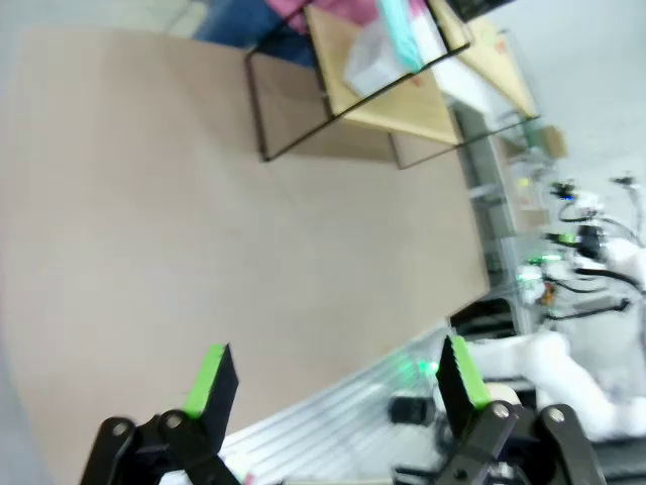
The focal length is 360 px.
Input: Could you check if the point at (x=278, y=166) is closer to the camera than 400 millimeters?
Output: Nope.
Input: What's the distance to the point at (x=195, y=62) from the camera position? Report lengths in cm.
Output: ~49.6 centimeters.
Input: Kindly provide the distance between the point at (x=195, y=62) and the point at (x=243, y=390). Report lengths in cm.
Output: ~50.2 centimeters.
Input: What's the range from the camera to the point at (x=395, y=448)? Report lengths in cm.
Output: ~87.1 centimeters.
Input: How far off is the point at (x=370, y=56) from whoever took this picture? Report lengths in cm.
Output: ~44.5 centimeters.
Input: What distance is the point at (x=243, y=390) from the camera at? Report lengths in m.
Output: ~0.465 meters.
